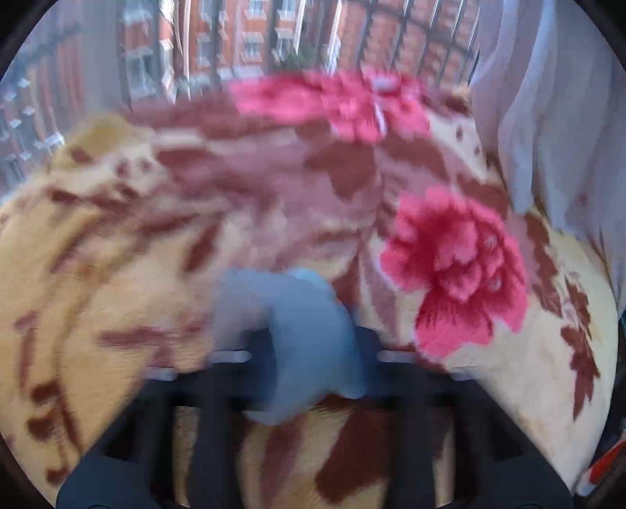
> closer one? pixel <313, 461> / pixel <275, 175>
Pixel <313, 461>.
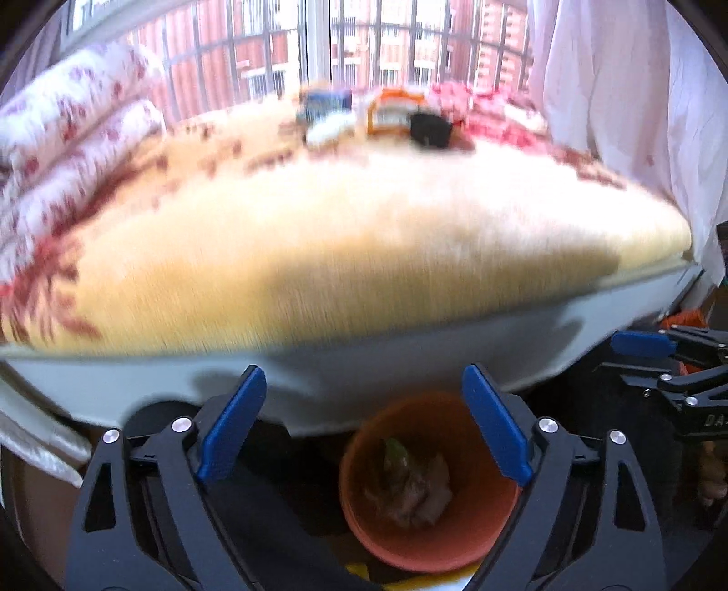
> closer one? pixel <241, 179> / pixel <567, 213>
Pixel <567, 213>.
